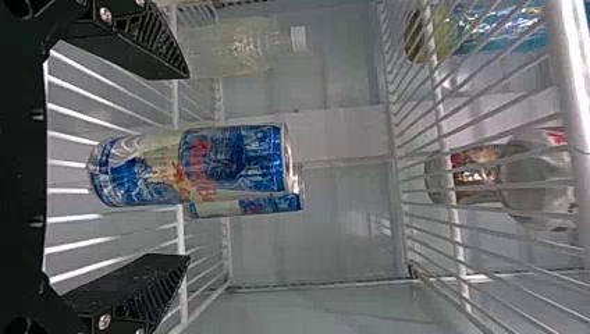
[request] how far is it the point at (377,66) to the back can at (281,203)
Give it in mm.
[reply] Around 319 mm.
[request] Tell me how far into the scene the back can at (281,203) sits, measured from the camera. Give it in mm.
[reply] Around 325 mm.
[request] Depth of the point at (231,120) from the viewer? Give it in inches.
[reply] Around 19.9 in.
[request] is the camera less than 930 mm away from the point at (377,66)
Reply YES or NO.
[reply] YES.
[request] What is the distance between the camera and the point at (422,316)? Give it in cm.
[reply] Around 32.1 cm.
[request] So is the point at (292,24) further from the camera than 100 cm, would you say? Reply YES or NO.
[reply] NO.
